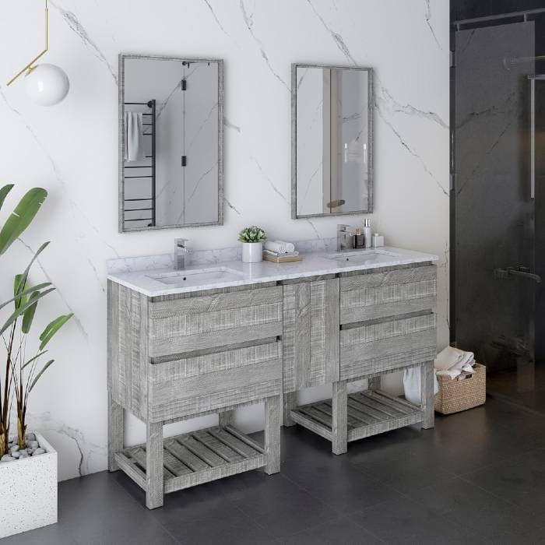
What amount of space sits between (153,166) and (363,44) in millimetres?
1384

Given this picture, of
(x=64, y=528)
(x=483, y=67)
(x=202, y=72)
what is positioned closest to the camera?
(x=64, y=528)

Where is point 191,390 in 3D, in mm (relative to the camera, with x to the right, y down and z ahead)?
(-328, 476, 3154)

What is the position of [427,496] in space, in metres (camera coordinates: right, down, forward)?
(0.64, 0.92, 3.23)

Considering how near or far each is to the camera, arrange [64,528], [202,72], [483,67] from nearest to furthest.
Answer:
[64,528], [202,72], [483,67]

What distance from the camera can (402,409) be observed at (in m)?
4.01

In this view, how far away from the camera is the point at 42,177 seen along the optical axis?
10.5 feet

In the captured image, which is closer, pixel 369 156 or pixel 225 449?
pixel 225 449

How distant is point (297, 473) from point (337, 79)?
195 centimetres

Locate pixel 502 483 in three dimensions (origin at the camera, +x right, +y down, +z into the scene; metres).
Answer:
(0.98, 0.90, 3.33)

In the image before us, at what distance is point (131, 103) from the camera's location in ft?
11.0

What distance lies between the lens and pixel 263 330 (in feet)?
10.9

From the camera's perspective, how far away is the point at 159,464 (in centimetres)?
312

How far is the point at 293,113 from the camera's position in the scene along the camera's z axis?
3.83 meters

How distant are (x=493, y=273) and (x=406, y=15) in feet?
4.86

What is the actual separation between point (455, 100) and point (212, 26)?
1.58m

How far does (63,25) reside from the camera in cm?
318

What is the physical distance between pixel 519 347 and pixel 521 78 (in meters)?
1.43

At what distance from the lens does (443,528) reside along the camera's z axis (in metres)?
2.96

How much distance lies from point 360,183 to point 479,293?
963 mm

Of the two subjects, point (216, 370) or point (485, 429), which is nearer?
point (216, 370)

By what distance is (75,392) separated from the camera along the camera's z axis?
3.39 metres
